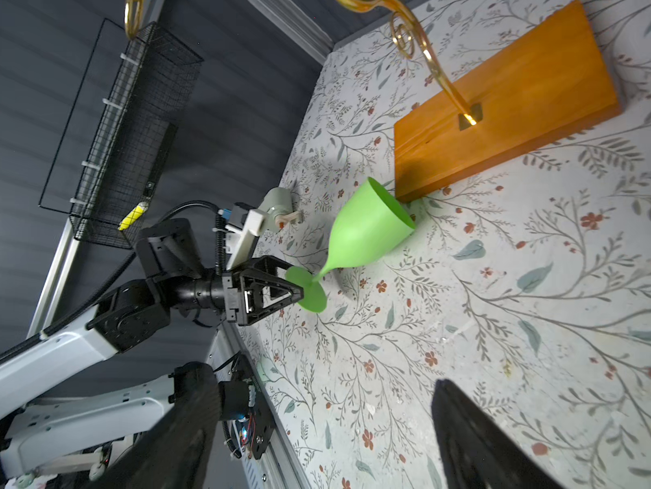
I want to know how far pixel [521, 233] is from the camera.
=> 10.1 inches
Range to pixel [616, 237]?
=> 8.1 inches
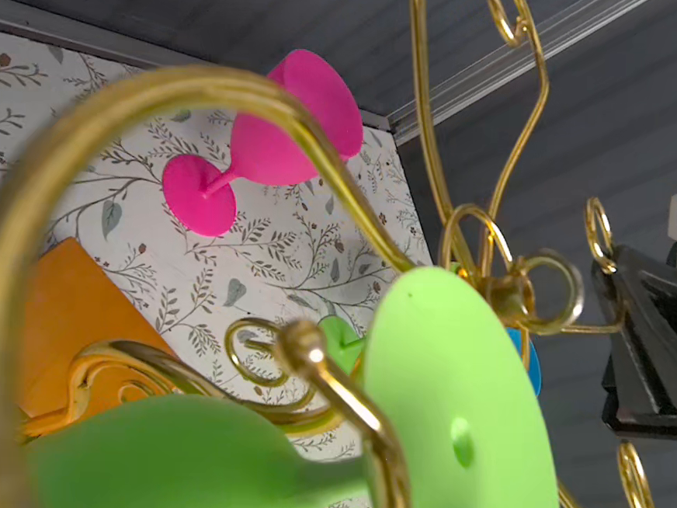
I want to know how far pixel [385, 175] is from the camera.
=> 30.7 inches
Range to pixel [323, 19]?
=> 23.5 inches
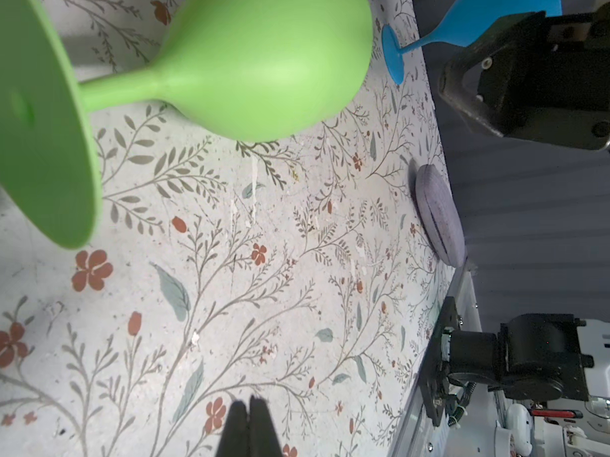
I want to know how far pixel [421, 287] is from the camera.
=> 19.0 inches
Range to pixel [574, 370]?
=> 16.5 inches
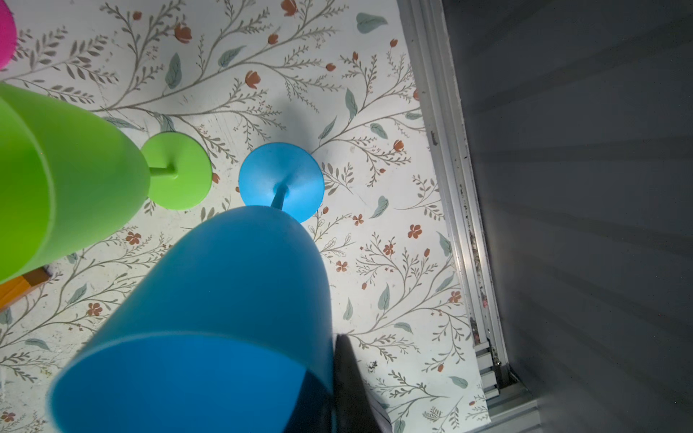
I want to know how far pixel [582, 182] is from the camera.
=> 7.6 inches
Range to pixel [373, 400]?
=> 11.9 inches
